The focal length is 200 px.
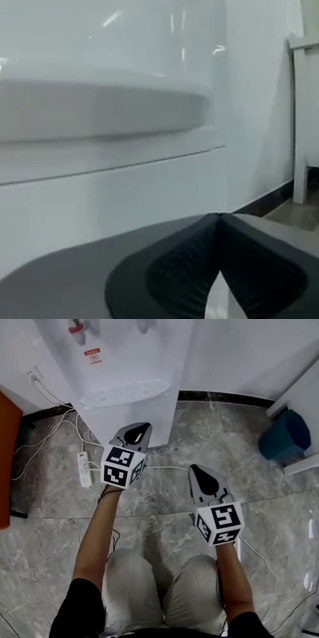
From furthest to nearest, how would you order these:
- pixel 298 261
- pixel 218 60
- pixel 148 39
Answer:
pixel 218 60 > pixel 148 39 > pixel 298 261

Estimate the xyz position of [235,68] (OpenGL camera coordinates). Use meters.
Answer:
(0.232, 0.286, -0.548)

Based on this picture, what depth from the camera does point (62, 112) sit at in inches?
3.99

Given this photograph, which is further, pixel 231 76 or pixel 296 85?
pixel 296 85

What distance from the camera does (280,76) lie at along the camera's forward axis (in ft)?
2.217

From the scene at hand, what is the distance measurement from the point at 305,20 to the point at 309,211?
1498 millimetres

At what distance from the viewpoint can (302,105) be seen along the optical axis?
707 mm

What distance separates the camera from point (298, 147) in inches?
30.07

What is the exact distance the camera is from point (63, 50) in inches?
5.16

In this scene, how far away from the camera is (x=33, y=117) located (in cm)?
9.6

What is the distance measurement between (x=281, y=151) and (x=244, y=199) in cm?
29.2

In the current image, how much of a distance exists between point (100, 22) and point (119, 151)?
104 mm

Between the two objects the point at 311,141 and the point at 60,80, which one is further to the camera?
the point at 311,141

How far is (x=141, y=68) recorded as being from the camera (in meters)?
0.163

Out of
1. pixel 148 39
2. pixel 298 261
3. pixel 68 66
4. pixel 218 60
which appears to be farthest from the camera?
pixel 218 60

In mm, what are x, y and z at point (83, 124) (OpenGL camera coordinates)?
(-43, 18, -112)

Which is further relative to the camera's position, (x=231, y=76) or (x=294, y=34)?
(x=294, y=34)

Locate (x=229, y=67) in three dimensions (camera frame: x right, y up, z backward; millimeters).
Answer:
(205, 281, -536)

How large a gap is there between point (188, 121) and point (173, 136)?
0.65 inches

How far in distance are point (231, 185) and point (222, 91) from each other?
0.307 meters

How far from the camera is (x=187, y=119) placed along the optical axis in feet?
0.510

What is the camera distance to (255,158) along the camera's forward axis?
663mm

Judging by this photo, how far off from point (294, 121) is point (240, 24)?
539 mm
